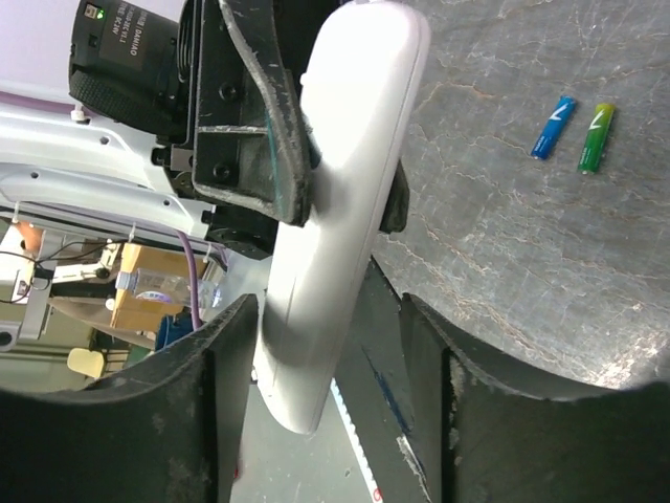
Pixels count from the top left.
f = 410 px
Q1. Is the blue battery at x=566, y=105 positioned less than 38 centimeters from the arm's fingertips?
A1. Yep

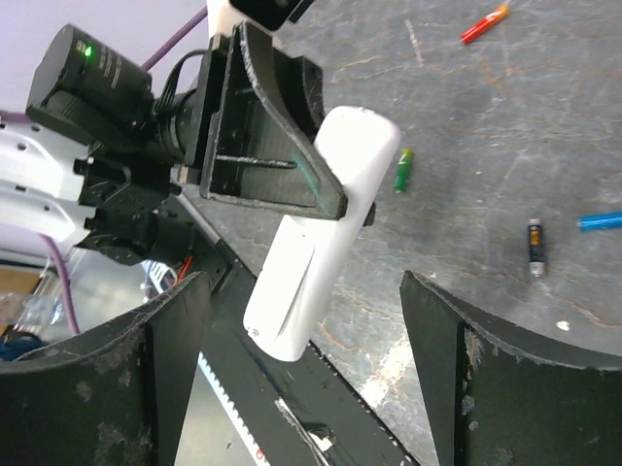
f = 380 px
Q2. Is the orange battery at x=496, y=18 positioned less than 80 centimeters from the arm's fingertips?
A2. Yep

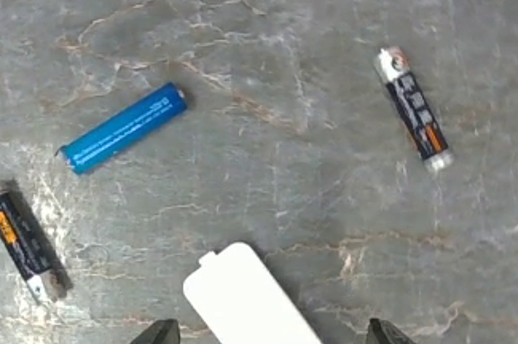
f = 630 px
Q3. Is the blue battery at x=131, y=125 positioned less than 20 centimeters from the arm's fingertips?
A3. Yep

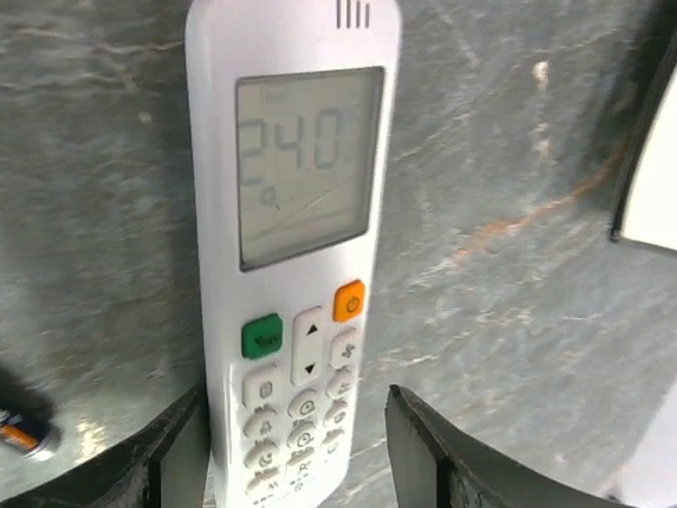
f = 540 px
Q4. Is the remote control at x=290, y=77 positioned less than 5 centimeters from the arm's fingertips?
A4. Nope

